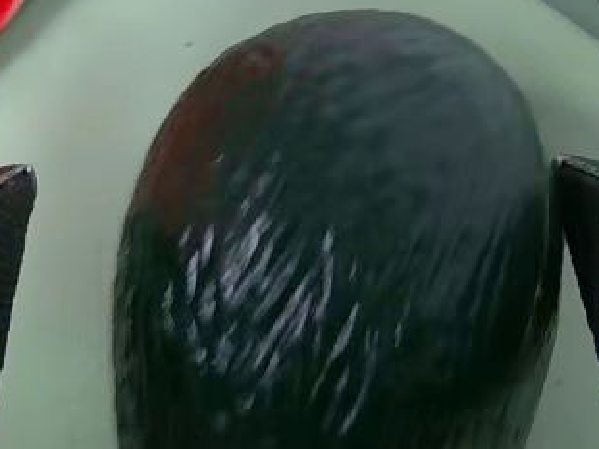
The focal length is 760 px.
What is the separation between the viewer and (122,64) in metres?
0.13

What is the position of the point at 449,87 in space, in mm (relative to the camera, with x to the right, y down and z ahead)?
(17, -15, 85)

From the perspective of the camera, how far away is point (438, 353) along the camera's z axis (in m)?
0.08

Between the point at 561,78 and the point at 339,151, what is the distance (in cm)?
6.5

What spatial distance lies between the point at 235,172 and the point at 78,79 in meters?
0.07

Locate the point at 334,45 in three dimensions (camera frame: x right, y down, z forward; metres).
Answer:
(0.004, -0.021, 0.089)

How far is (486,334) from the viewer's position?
0.08 m

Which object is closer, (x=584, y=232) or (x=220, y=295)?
(x=220, y=295)

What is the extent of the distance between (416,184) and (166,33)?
72 mm

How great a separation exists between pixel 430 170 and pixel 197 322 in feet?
0.09

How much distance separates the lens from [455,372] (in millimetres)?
77

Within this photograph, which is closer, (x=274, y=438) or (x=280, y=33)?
(x=274, y=438)

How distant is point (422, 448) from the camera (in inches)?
3.02

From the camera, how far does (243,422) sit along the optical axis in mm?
74

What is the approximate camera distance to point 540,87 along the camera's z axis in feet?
0.42

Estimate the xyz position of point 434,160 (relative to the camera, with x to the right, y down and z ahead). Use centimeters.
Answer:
(1.4, -0.7, 8.1)

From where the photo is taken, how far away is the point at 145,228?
0.09 metres

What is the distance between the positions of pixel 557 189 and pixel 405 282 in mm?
36

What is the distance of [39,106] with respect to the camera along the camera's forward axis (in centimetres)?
13.2
